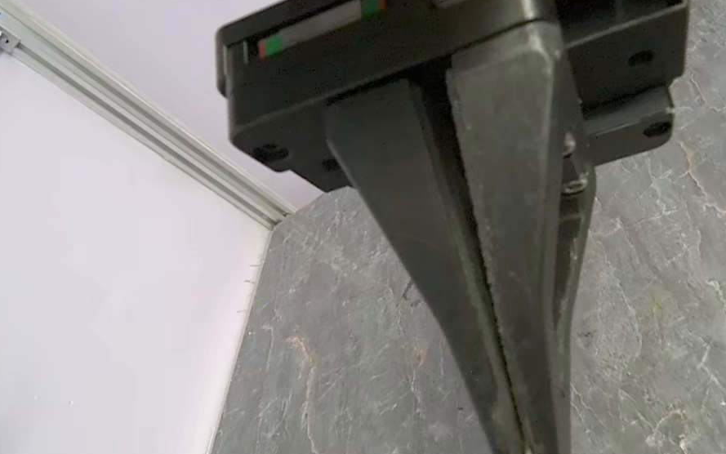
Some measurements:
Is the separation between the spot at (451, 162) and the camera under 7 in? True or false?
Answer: True.
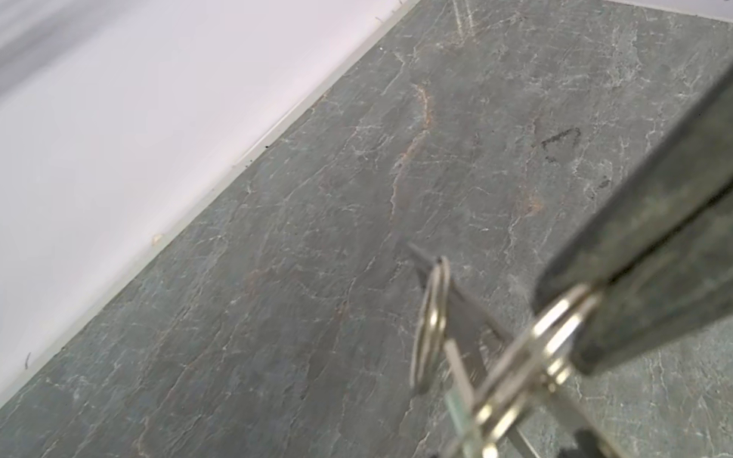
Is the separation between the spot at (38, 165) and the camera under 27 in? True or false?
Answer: True.
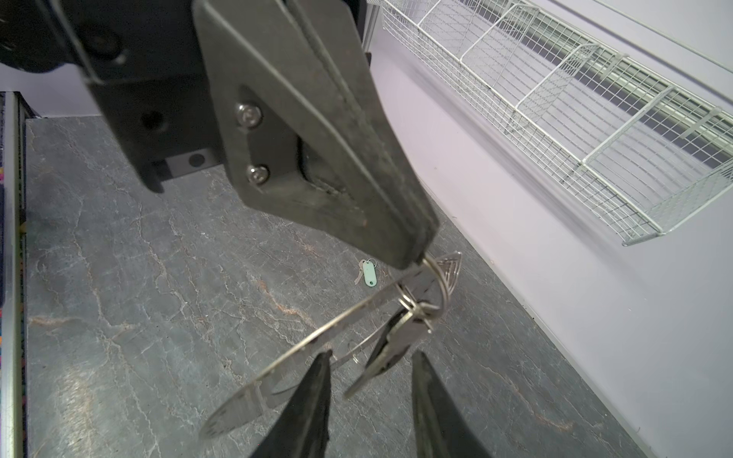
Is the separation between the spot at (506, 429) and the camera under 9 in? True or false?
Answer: False.
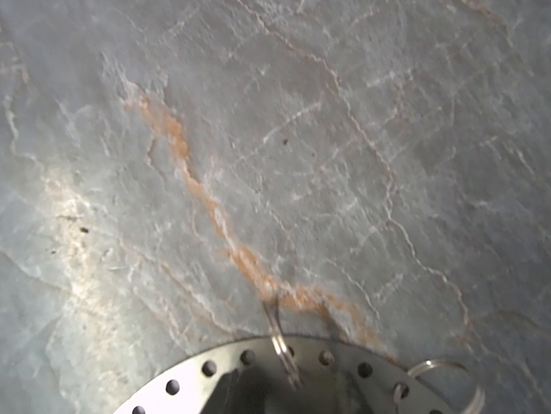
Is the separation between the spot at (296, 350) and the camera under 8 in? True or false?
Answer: True.
